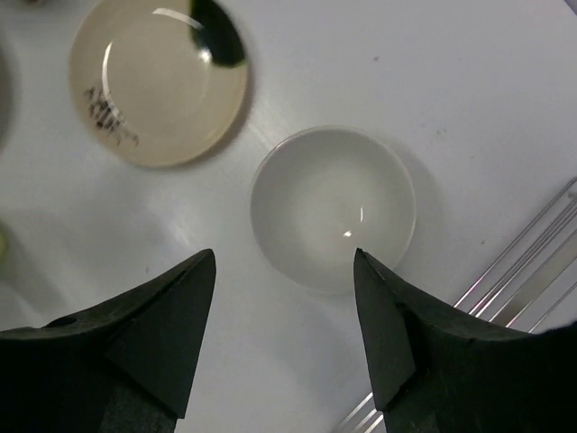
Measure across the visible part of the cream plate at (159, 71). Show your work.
Real size ≈ 15.2 cm
Opposite edges: (69, 83), (246, 83)
Apparent size = 246 - 69 = 177 px
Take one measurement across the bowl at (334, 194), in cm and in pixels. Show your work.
Real size ≈ 12.2 cm
Opposite edges: (261, 248), (404, 166)
Apparent size = √((404 - 261)² + (248 - 166)²) = 165 px
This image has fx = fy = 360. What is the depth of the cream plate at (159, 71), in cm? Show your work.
Depth = focal length · real size / apparent size = 360 · 15.2 / 177 = 30.9 cm
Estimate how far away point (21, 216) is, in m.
0.318
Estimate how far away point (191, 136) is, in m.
0.301
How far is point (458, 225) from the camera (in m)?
0.300
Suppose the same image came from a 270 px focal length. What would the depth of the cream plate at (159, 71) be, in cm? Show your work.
Depth = focal length · real size / apparent size = 270 · 15.2 / 177 = 23.2 cm
